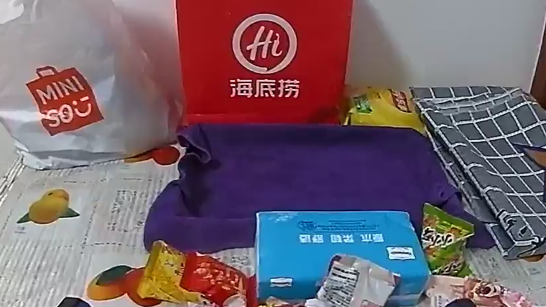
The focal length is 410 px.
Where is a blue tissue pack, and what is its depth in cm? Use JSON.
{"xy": [298, 258], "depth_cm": 35.2}
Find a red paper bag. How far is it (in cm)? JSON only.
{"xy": [265, 41], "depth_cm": 51.9}
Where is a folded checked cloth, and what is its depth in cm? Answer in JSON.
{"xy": [515, 155], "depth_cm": 55.5}
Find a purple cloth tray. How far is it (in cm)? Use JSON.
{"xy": [308, 175], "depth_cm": 54.2}
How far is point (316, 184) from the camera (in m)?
0.53
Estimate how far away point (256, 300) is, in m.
0.35
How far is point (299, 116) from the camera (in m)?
0.58
